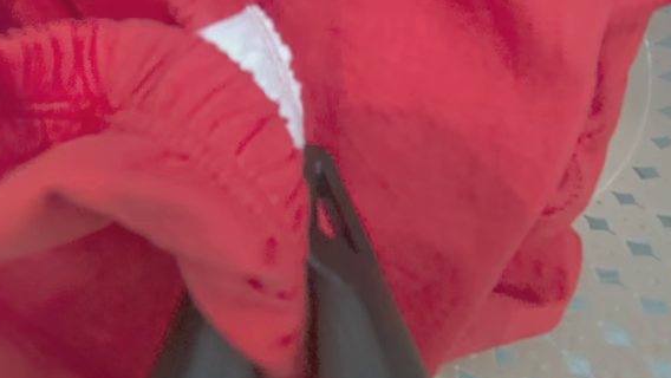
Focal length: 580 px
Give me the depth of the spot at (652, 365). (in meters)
0.139 m

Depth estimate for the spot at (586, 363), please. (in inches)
5.9 in

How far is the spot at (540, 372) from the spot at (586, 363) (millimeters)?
11 mm

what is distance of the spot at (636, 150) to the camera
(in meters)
0.182 m

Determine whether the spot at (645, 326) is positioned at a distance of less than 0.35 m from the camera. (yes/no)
Yes

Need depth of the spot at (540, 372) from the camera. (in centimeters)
15.4 cm

